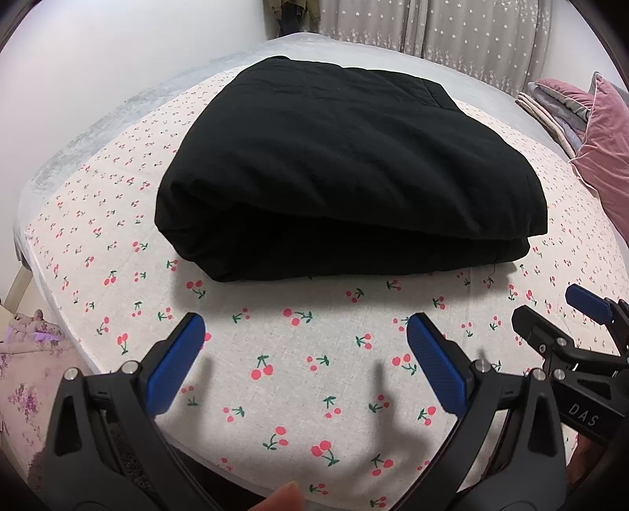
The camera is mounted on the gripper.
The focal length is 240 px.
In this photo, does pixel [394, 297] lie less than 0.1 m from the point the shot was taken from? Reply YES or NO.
NO.
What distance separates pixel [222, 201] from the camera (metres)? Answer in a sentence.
I'd estimate 0.112 m.
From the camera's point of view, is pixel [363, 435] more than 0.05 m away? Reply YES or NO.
YES.
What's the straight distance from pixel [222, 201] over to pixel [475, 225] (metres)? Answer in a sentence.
The distance is about 0.146 m.
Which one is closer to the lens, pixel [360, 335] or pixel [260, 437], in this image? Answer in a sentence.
I'd say pixel [260, 437].
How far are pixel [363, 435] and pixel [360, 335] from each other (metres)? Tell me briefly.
approx 0.070 m
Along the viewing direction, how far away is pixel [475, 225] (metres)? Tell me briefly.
0.121 m, roughly.
